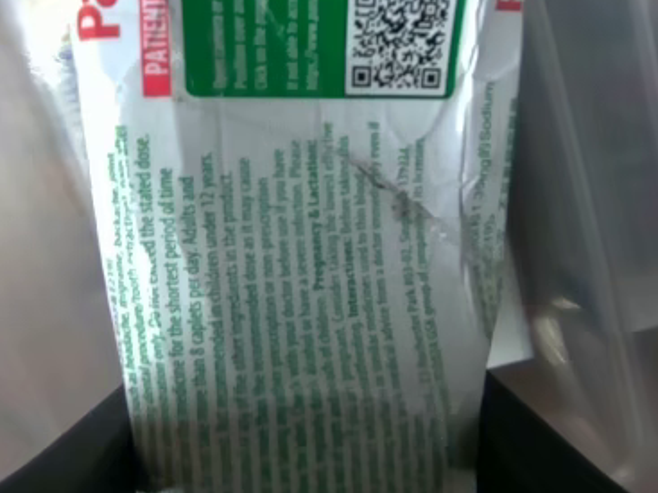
**Question:** whats the distance gripper tips -> the green-and-white Panadol box seen at [303, 320]
In cm, please.
**Answer:** Approximately 3.2 cm.

